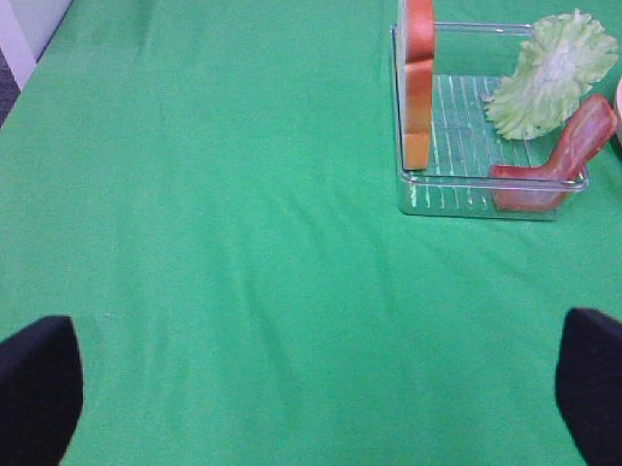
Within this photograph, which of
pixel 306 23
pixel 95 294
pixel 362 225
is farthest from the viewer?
pixel 306 23

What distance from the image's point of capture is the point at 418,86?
417 millimetres

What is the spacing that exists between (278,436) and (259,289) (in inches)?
3.94

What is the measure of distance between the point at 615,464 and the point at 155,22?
60.0cm

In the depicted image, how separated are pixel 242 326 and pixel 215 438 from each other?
72 millimetres

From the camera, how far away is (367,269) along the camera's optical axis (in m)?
0.428

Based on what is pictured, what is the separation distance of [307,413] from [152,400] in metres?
0.094

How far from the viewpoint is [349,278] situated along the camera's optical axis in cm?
42.3

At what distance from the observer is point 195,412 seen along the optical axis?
14.41 inches

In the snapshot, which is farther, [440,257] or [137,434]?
[440,257]

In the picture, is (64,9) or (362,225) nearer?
(362,225)

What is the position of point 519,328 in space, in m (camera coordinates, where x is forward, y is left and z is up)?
(0.402, -0.139, -0.063)

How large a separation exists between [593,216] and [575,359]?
15.20 inches

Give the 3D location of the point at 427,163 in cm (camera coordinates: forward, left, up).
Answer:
(48.8, -9.7, 5.8)

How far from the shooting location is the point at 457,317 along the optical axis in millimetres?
406

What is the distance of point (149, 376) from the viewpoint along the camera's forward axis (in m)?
0.379

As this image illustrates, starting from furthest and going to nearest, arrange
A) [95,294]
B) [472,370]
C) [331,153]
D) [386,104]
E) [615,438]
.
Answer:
[386,104] → [331,153] → [95,294] → [472,370] → [615,438]

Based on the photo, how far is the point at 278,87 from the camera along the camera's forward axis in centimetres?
54.6

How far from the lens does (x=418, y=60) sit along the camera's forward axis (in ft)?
1.325

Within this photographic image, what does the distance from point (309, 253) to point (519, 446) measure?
0.182m

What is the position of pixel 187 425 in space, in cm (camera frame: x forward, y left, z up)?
(36.2, 7.3, -11.3)

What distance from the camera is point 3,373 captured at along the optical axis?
0.095 metres

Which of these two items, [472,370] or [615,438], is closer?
[615,438]
